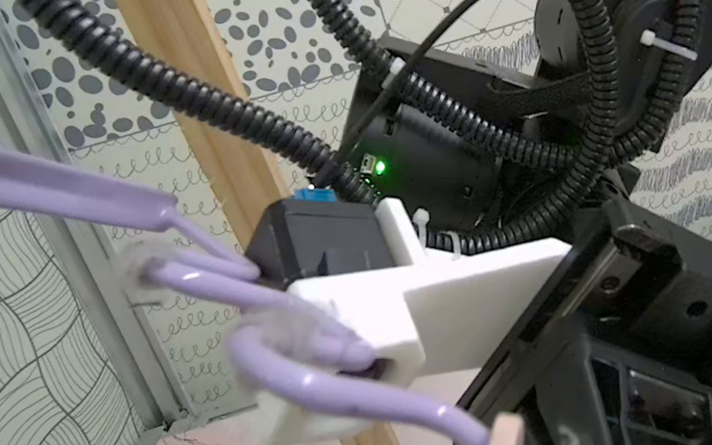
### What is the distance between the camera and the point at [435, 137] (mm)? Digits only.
217

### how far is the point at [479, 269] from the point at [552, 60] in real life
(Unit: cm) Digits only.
11.7

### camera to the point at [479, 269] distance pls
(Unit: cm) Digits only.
15.8

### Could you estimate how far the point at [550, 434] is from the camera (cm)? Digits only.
15.6

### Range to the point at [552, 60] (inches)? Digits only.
9.2

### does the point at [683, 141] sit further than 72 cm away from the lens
no

